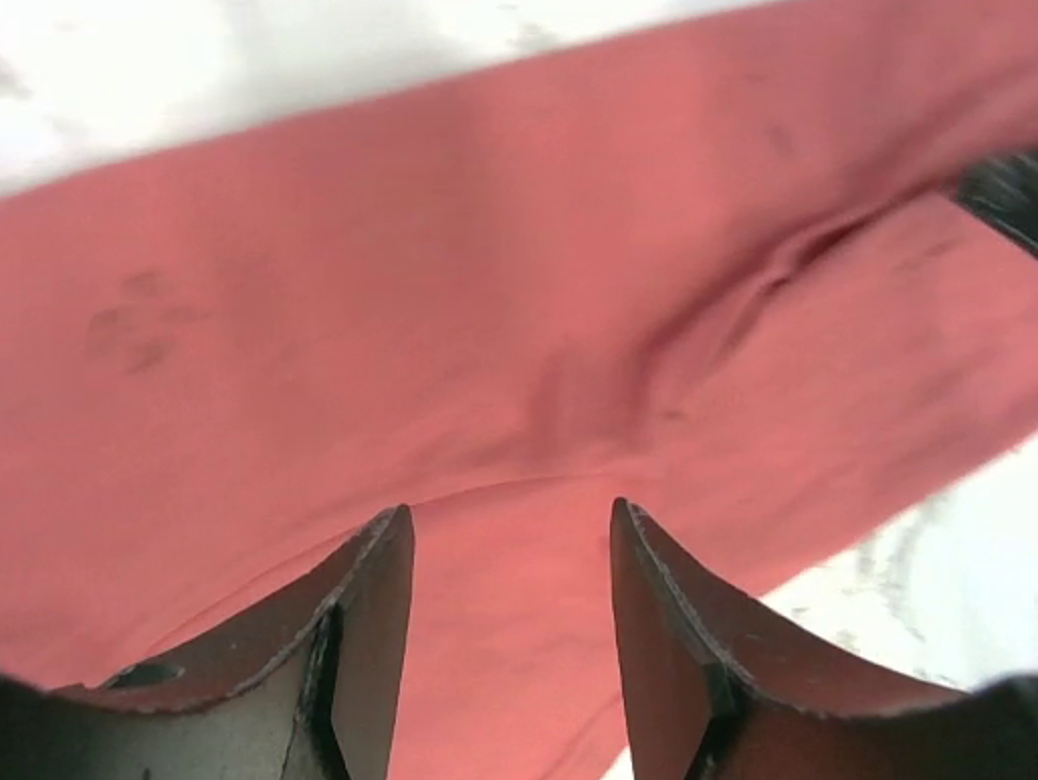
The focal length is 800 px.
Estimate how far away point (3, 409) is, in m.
0.222
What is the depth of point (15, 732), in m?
0.038
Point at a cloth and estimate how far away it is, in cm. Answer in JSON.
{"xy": [663, 265], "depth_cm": 30.2}
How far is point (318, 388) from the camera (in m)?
0.256
